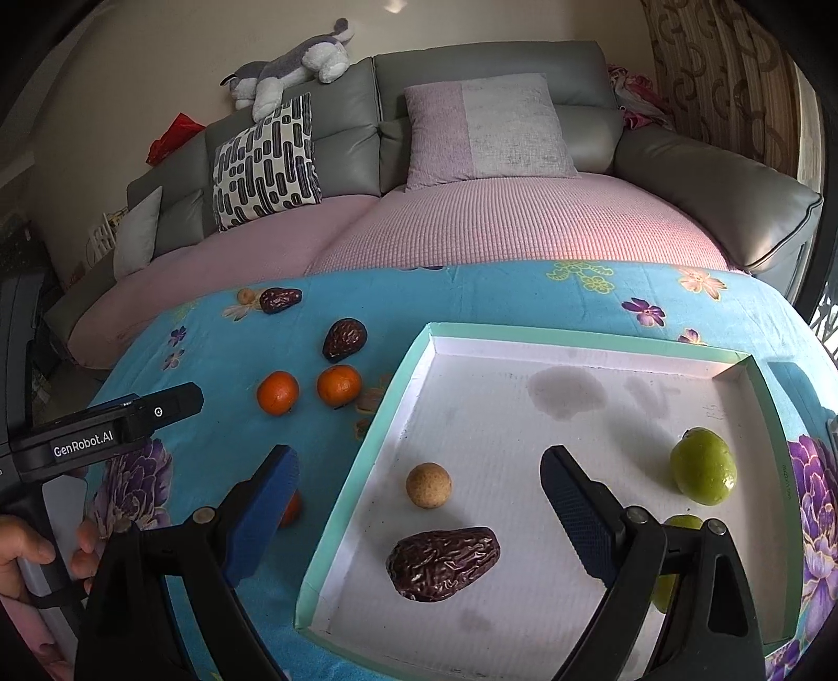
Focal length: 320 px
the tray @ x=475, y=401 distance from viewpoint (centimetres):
22.5
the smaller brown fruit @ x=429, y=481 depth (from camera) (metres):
0.164
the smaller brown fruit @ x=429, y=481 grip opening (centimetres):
2.5
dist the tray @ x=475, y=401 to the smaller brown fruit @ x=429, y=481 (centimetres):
7.9
